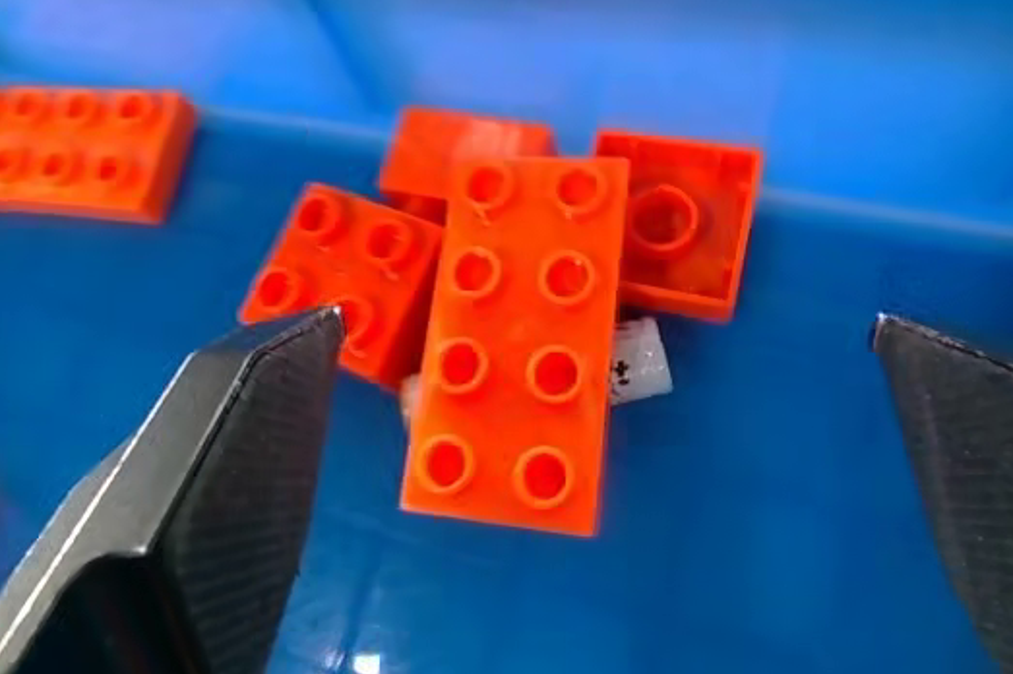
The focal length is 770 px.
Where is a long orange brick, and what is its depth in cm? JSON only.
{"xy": [518, 337], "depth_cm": 11.8}
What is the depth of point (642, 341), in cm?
13.0
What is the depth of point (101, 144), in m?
0.171
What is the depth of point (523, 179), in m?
0.128
